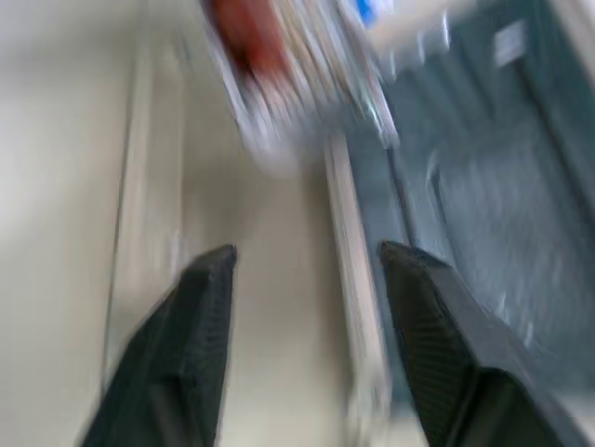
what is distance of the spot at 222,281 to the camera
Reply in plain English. The spot at 222,281 sits about 82 millimeters away.
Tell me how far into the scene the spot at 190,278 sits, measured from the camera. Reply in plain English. About 73 millimeters.
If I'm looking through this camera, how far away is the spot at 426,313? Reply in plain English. It's about 69 millimeters away.
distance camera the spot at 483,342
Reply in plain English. 58 millimeters, roughly.
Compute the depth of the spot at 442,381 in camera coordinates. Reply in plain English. That's 64 millimeters.
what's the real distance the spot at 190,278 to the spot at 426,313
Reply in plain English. About 46 millimeters apart.
